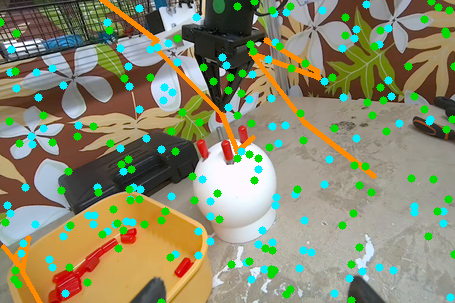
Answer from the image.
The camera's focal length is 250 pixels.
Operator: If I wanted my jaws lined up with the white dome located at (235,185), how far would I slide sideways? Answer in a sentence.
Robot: Relative to the jaws, the side-to-side position of the white dome located at (235,185) is 1.1 inches left.
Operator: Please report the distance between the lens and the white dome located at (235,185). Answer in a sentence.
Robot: The white dome located at (235,185) sits 12.1 inches from the camera.
